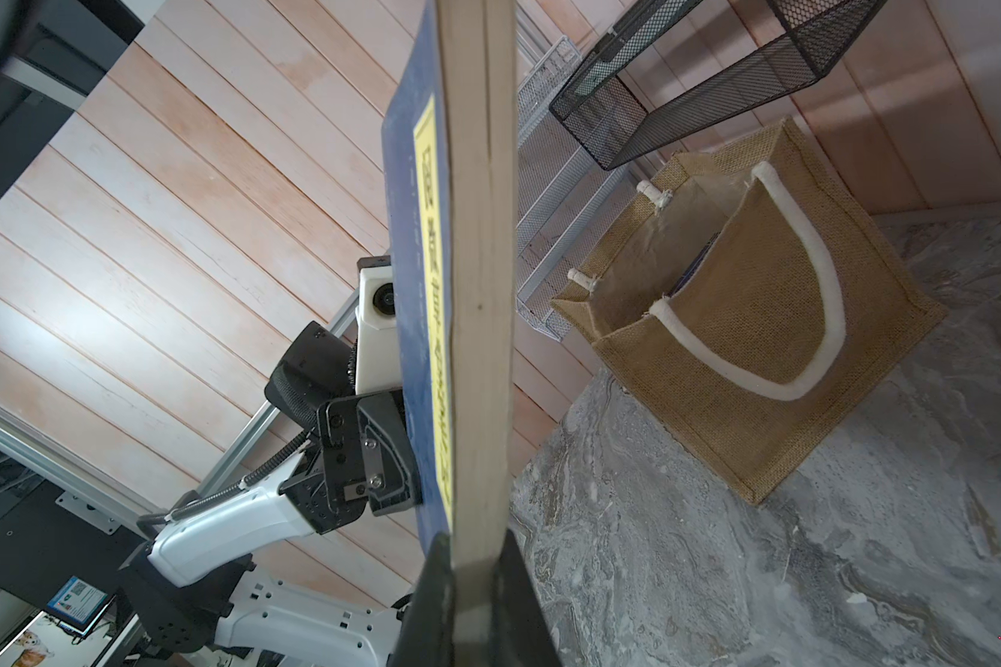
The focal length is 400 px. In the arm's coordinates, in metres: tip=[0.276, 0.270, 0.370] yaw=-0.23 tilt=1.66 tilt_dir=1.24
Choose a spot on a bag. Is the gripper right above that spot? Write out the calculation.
Bag: at (765, 319)
Spot straight below the gripper: below the image
Gap right in the image ≈ 0.154 m
Gap up in the image ≈ 0.287 m
Image right, in the arm's axes = (cos(yaw), sin(yaw)) = (cos(-0.23), sin(-0.23)) = (0.974, -0.228)
Image up, in the arm's axes = (-sin(yaw), cos(yaw)) = (0.228, 0.974)
Move = gap right × image right + gap up × image up = 0.154 × (0.974, -0.228) + 0.287 × (0.228, 0.974) = (0.215, 0.244) m
Goal = tip + move = (0.276, 0.270) + (0.215, 0.244) = (0.491, 0.514) m
Length of the move = √(0.215² + 0.244²) = 0.325 m
Lined up (within 0.02 m)? 0.325 ≥ 0.02, so no
